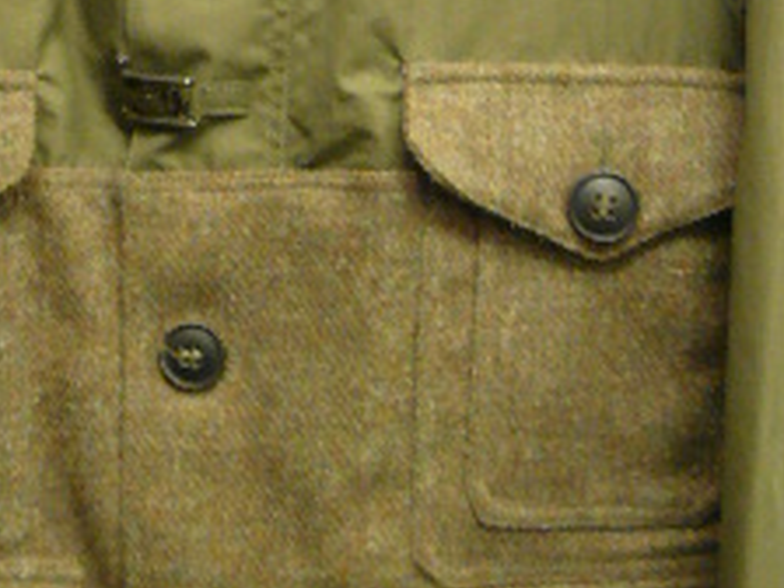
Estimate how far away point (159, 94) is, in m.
0.728
